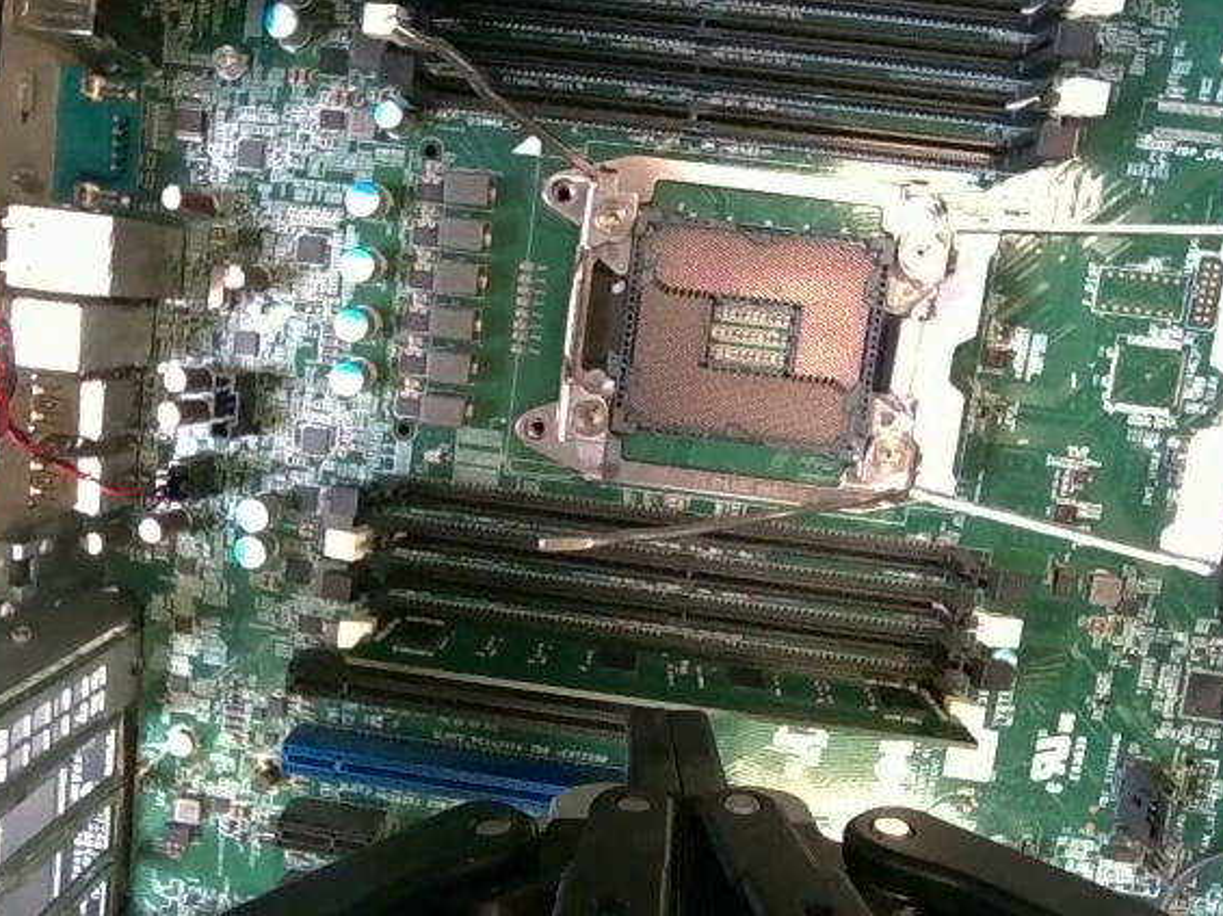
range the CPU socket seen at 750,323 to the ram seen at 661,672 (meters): 0.08
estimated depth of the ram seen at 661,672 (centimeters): 19
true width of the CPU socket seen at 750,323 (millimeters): 58
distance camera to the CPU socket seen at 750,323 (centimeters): 20
